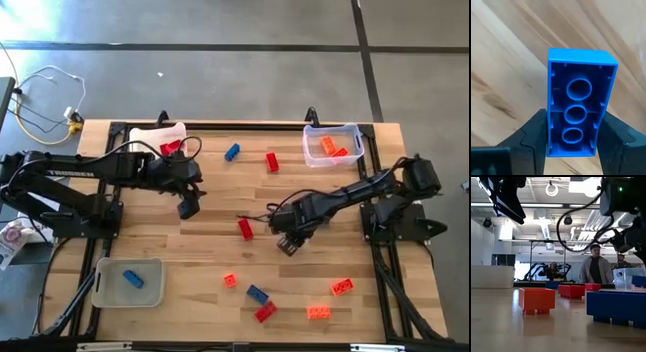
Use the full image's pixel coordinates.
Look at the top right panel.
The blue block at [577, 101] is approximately 0.03m in width.
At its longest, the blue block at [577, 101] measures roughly 0.07m.
